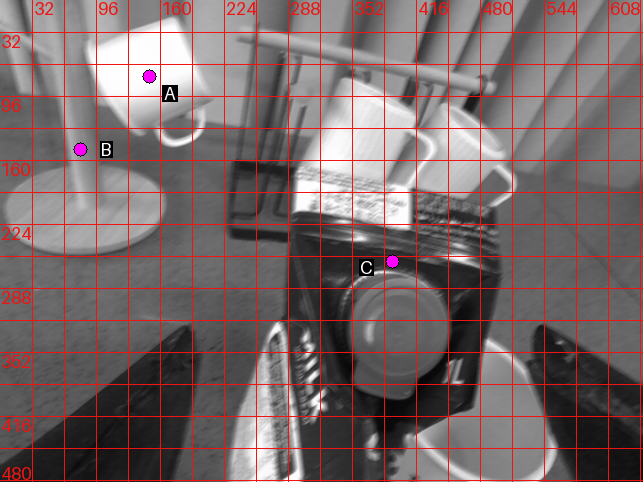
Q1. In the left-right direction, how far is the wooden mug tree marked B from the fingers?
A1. Left by 20.5 centimeters

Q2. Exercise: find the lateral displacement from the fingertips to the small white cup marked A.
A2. Left by 13.2 centimeters

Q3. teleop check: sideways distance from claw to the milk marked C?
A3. Right by 1.1 centimeters

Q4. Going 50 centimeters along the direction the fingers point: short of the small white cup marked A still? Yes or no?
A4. No

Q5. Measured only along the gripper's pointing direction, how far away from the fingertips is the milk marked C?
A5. 1.8 centimeters

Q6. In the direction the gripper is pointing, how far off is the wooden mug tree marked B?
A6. 24.4 centimeters

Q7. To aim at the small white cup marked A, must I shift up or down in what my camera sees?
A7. Up

